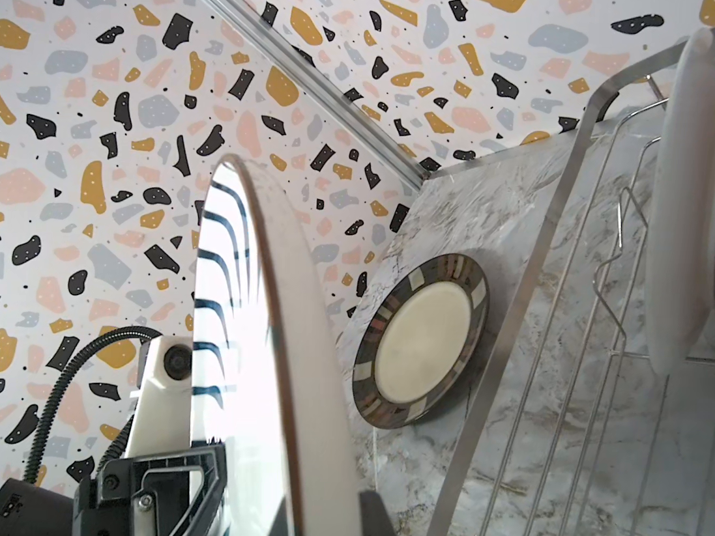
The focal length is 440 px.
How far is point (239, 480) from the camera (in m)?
0.178
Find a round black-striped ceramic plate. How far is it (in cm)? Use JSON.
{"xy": [452, 266], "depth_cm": 55.4}
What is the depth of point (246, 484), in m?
0.170
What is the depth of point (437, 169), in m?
0.846
